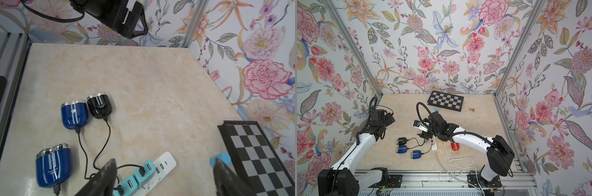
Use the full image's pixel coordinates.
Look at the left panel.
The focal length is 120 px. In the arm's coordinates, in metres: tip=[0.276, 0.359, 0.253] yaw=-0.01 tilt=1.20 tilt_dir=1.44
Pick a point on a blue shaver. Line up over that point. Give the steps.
Blue shaver: pixel (53, 166)
Spot straight below the gripper: (133, 195)
Gap right in the picture ≈ -0.161 m
Gap up in the picture ≈ 0.037 m
Picture right, in the arm's axes = (cos(yaw), sin(yaw)) = (cos(-0.01), sin(-0.01)) = (1.000, -0.010)
Picture up, in the arm's axes = (-sin(yaw), cos(yaw)) = (0.010, 1.000)
Move = gap right × picture right + gap up × picture up = -0.161 × (1.000, -0.010) + 0.037 × (0.010, 1.000) = (-0.161, 0.039) m
New position = tip + move = (0.276, 0.359) + (-0.161, 0.039) = (0.115, 0.398) m
Length of the move = √((-0.161)² + 0.039²) = 0.166 m
Lined up before the move (within 0.02 m)? 0.166 ≥ 0.02, so no
